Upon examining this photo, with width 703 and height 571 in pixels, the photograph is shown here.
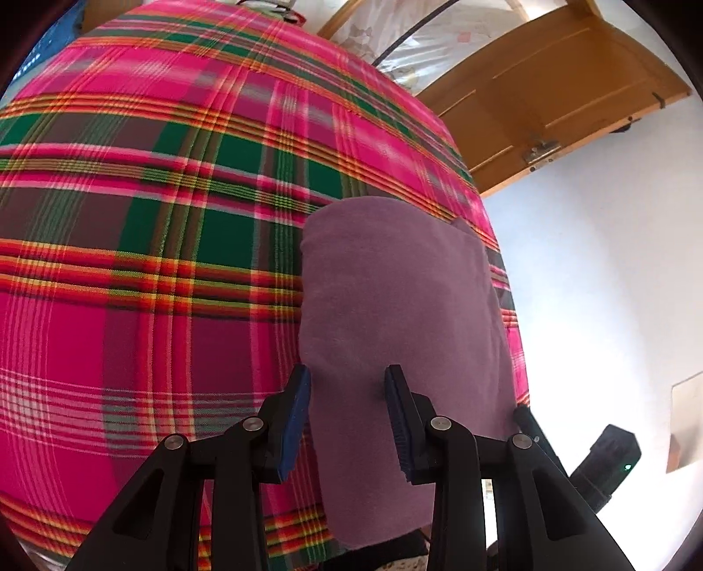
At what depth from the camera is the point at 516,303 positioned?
107.5 cm

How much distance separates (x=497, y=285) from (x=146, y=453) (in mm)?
461

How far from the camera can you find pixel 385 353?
0.428ft

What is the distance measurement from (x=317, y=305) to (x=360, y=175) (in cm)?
16.8

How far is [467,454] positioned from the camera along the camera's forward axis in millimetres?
61

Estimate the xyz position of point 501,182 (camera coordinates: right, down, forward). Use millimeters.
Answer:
(617, -491, 905)

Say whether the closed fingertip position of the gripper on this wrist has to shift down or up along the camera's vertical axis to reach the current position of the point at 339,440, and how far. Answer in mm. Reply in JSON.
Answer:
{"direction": "down", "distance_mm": 30}

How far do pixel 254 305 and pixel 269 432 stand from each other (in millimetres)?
87

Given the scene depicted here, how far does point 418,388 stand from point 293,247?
11.6cm

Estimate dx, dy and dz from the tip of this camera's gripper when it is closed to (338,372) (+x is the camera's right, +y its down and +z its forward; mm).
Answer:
(-5, -2, -7)

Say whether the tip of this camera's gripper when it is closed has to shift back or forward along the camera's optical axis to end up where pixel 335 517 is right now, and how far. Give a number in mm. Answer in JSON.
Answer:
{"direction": "back", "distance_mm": 23}

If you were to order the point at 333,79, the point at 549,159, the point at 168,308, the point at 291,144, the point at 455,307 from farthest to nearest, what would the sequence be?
1. the point at 549,159
2. the point at 333,79
3. the point at 291,144
4. the point at 455,307
5. the point at 168,308

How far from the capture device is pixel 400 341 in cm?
13.6

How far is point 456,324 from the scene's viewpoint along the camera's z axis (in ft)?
0.55

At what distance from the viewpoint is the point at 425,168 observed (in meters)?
0.35

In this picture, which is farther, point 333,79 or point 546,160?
point 546,160

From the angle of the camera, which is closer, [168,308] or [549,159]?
[168,308]

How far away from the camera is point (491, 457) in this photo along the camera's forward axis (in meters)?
0.06

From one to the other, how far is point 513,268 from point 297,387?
127.9cm

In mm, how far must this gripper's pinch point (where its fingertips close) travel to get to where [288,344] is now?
42

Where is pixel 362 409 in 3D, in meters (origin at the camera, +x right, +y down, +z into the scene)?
(0.006, 0.049, 0.118)

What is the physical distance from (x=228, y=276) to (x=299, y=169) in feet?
0.37

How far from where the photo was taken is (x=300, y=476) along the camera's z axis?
0.418ft

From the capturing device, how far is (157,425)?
94 millimetres

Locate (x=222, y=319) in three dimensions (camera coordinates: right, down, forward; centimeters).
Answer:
(-6.7, 0.9, 13.2)

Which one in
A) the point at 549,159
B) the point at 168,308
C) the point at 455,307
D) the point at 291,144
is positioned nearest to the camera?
the point at 168,308

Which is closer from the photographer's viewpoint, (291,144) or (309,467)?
(309,467)
